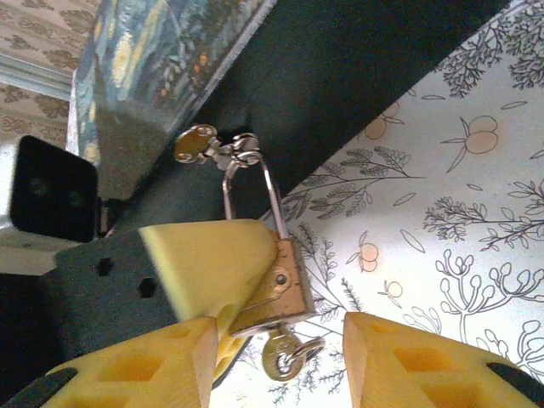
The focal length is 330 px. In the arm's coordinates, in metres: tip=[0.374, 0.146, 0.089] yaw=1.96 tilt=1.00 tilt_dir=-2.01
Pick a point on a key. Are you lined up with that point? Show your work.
Key: at (285, 353)
Where the gripper would land, going straight down: (306, 326)
Gap right in the image ≈ -0.007 m
Gap up in the image ≈ -0.009 m
Image right, in the arm's axes = (cos(yaw), sin(yaw)) = (cos(1.96), sin(1.96)) = (-0.379, 0.925)
Image up, in the arm's axes = (-sin(yaw), cos(yaw)) = (-0.925, -0.379)
Move = gap right · image right + gap up · image up = -0.007 · (-0.379, 0.925) + (-0.009) · (-0.925, -0.379) = (0.011, -0.003) m
Target = tip + move = (0.374, 0.146) + (0.011, -0.003) = (0.385, 0.143) m
Distance to move = √(0.011² + (-0.003)²) = 0.011 m
Lined up (within 0.02 m)? 0.011 < 0.02, so yes
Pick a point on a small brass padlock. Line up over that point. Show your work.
Small brass padlock: at (276, 285)
Where the gripper would land, going straight down: (306, 326)
Gap right in the image ≈ -0.008 m
Gap up in the image ≈ 0.012 m
Image right, in the arm's axes = (cos(yaw), sin(yaw)) = (cos(1.96), sin(1.96)) = (-0.379, 0.925)
Image up, in the arm's axes = (-sin(yaw), cos(yaw)) = (-0.925, -0.379)
Move = gap right · image right + gap up · image up = -0.008 · (-0.379, 0.925) + 0.012 · (-0.925, -0.379) = (-0.008, -0.012) m
Target = tip + move = (0.374, 0.146) + (-0.008, -0.012) = (0.366, 0.134) m
Distance to move = √((-0.008)² + (-0.012)²) = 0.014 m
Already lined up (within 0.02 m)? 0.014 < 0.02, so yes
